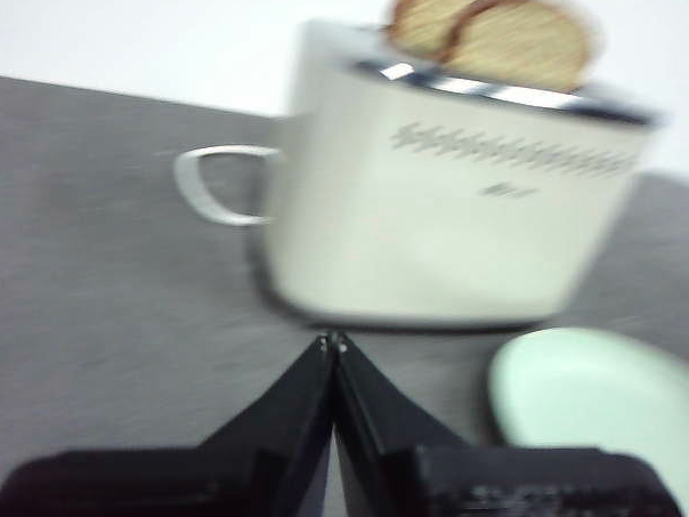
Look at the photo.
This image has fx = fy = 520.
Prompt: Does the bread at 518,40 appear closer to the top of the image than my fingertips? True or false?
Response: True.

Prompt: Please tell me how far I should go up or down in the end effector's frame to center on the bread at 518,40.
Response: 7.7 cm up.

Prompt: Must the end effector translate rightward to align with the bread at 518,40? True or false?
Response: True.

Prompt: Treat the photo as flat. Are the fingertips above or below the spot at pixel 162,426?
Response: Above.

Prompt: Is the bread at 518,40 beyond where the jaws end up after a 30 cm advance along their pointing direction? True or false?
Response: False.

